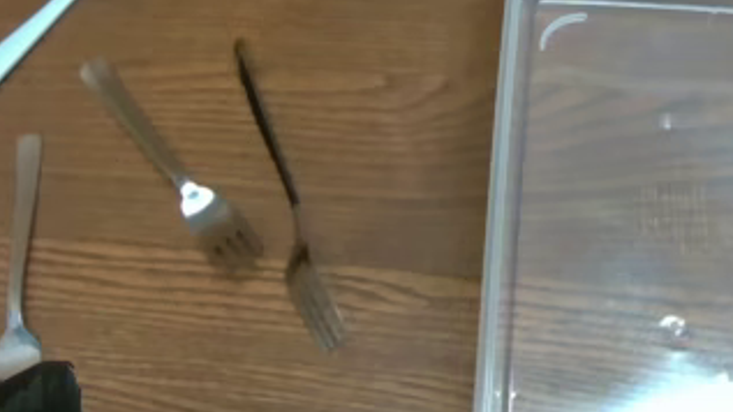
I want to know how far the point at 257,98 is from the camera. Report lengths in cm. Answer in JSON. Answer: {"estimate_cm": 44.6}
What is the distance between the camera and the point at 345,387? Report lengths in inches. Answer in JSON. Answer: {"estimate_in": 14.3}
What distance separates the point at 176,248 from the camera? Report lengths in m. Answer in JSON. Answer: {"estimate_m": 0.408}
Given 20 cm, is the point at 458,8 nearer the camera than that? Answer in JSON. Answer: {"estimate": false}
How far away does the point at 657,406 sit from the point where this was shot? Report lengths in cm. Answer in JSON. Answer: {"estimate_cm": 33.9}
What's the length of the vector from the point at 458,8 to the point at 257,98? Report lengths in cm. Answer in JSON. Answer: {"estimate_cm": 13.6}
